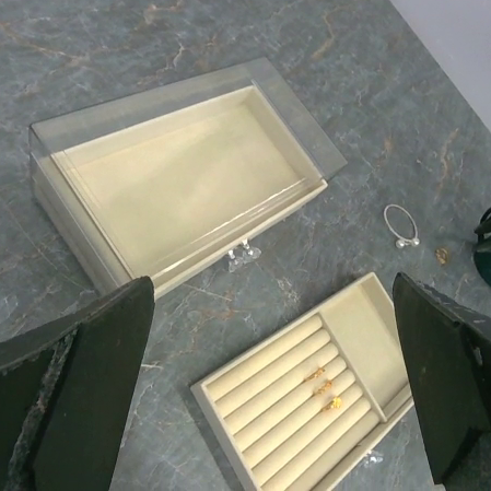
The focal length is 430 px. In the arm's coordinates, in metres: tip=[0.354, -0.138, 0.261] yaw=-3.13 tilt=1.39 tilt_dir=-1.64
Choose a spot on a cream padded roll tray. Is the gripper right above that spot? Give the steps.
Cream padded roll tray: at (300, 406)
Where the gripper would land: (151, 384)
Error right in the image ~ 0.134 m
Error up in the image ~ -0.012 m
Image right, in the arm's axes = (cos(yaw), sin(yaw)) = (cos(-3.13), sin(-3.13)) = (-1.000, -0.012)
Image up, in the arm's axes = (-sin(yaw), cos(yaw)) = (0.012, -1.000)
Move = error right * image right + error up * image up = 0.134 * (-1.000, -0.012) + (-0.012) * (0.012, -1.000) = (-0.134, 0.010) m
Target = tip + move = (0.354, -0.138) + (-0.134, 0.010) = (0.220, -0.128) m
Length of the move = sqrt((-0.134)**2 + 0.010**2) = 0.134 m
Lined up (within 0.02 m)? 0.134 >= 0.02, so no
